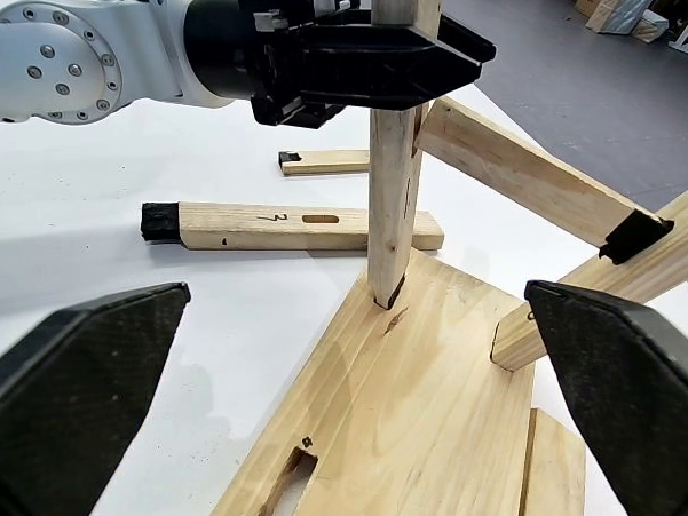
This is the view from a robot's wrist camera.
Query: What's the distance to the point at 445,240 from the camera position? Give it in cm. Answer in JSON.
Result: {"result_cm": 34.2}
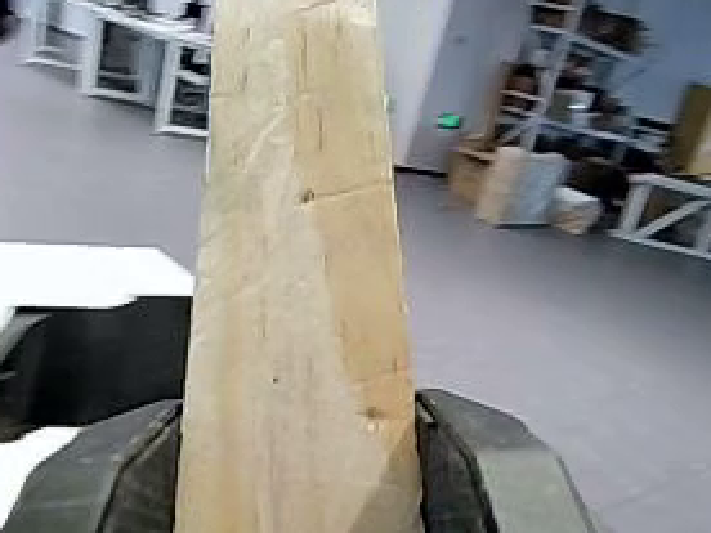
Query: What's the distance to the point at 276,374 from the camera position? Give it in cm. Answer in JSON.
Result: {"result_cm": 9.3}
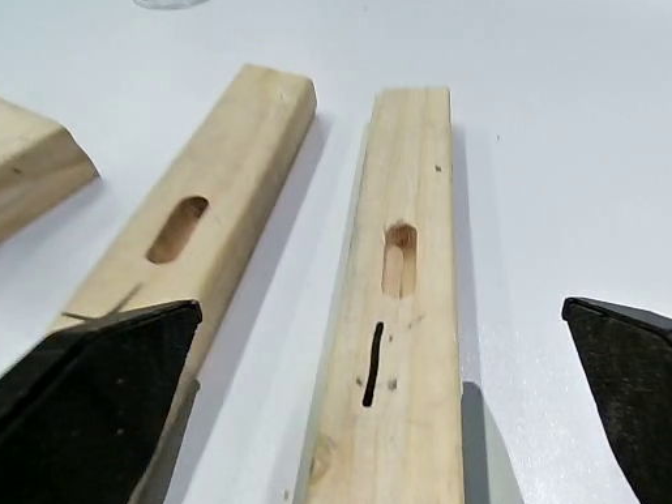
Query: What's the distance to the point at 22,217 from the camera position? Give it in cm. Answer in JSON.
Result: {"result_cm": 16.8}
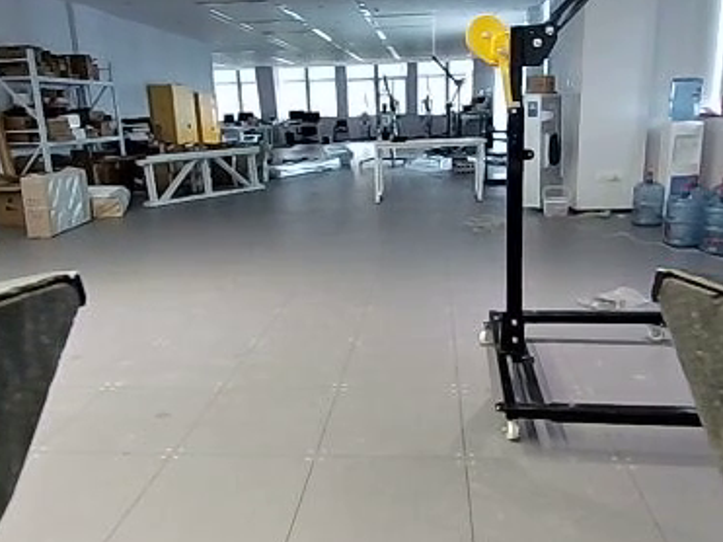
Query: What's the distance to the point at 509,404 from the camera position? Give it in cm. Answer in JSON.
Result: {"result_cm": 208.7}
